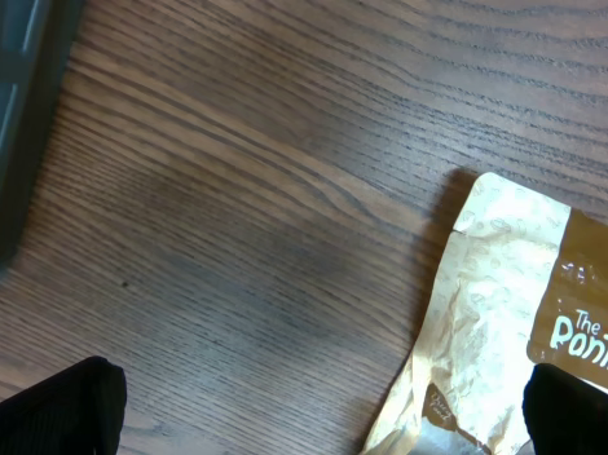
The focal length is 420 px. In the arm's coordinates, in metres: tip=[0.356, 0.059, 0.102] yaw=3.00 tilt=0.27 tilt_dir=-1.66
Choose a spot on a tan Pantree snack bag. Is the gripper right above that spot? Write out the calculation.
Tan Pantree snack bag: pixel (560, 295)
Where the gripper would land: (321, 260)
Offset right in the image: about 0.100 m
Offset up in the image: about -0.005 m
Image right, in the arm's axes = (cos(yaw), sin(yaw)) = (cos(3.00), sin(3.00)) = (-0.990, 0.141)
Image up, in the arm's axes = (-sin(yaw), cos(yaw)) = (-0.141, -0.990)
Move = offset right * image right + offset up * image up = 0.100 * (-0.990, 0.141) + (-0.005) * (-0.141, -0.990) = (-0.098, 0.019) m
Goal = tip + move = (0.356, 0.059) + (-0.098, 0.019) = (0.258, 0.078) m
Length of the move = sqrt((-0.098)^2 + 0.019^2) = 0.100 m
Lined up (within 0.02 m)? 0.100 >= 0.02, so no
